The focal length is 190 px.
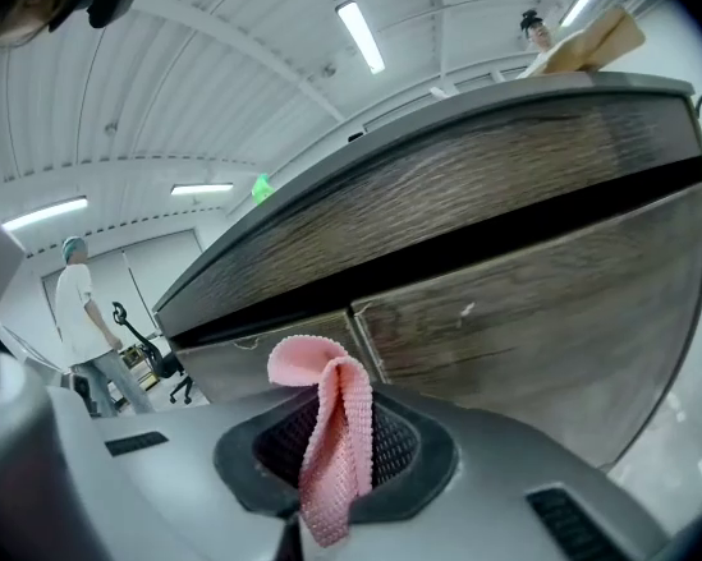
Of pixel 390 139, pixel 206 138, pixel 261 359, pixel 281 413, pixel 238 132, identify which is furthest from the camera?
pixel 238 132

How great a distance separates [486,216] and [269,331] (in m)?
0.187

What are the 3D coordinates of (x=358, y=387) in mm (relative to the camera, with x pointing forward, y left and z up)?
(80, -4, -48)

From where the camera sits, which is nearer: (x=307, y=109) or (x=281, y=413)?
(x=281, y=413)

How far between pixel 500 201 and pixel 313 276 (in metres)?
0.120

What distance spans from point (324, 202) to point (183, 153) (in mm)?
3522

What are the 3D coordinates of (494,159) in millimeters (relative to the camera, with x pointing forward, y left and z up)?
(79, -74, 62)

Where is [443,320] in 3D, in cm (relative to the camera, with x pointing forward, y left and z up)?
(11.9, -6.0, -2.5)

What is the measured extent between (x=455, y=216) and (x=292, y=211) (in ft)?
0.321

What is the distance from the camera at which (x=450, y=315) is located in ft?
0.381

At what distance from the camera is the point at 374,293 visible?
0.425 ft

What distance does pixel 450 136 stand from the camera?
81 mm

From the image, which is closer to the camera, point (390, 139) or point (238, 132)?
point (390, 139)

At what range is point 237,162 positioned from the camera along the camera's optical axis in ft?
9.702

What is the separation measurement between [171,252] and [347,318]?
4958 mm

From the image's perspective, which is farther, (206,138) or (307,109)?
(307,109)

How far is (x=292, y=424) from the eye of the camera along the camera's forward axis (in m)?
0.064

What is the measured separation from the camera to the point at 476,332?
114 mm

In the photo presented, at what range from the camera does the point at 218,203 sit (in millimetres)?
3910

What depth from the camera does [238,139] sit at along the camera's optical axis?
2.424m

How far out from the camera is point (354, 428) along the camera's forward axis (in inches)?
3.09

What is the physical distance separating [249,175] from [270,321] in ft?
14.300

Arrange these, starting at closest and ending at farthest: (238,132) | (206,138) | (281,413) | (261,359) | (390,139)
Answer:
(281,413) < (390,139) < (261,359) < (206,138) < (238,132)
